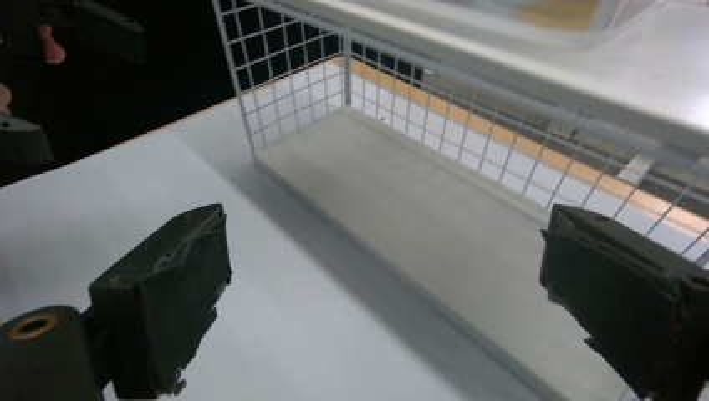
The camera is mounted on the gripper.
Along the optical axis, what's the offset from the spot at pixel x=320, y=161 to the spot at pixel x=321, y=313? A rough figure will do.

-11 cm

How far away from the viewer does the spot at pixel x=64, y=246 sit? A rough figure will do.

35 cm

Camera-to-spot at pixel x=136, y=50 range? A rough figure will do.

22 cm

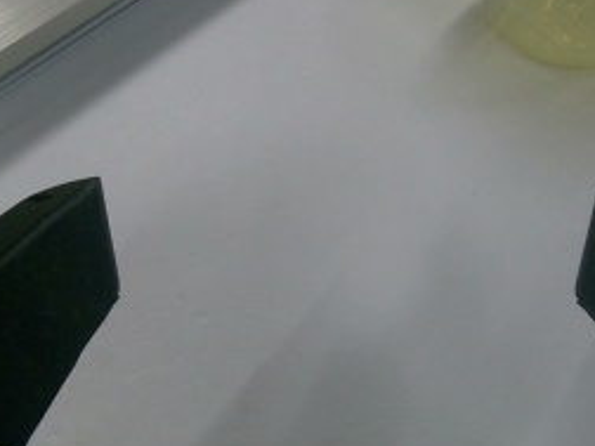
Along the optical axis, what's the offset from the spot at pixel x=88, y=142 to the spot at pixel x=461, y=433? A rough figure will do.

-7 cm

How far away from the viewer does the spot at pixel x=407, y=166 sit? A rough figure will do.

18 cm

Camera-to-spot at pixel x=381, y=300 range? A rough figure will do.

15 cm

